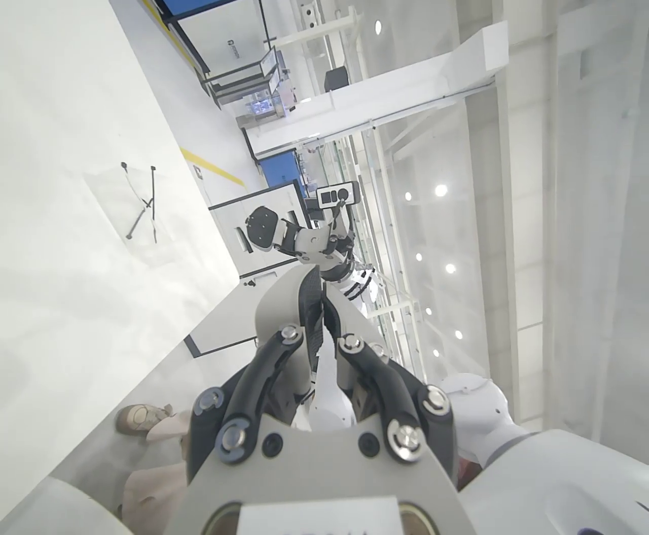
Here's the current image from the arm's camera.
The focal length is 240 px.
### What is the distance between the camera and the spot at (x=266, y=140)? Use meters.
3.61 m

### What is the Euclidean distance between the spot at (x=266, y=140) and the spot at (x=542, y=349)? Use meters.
5.25 m

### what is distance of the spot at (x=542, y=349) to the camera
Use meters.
3.31 m

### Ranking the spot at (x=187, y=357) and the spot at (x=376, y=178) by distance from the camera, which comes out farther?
The spot at (x=376, y=178)

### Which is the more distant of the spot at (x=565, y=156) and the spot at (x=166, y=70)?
The spot at (x=565, y=156)

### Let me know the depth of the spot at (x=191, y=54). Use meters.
2.34 m

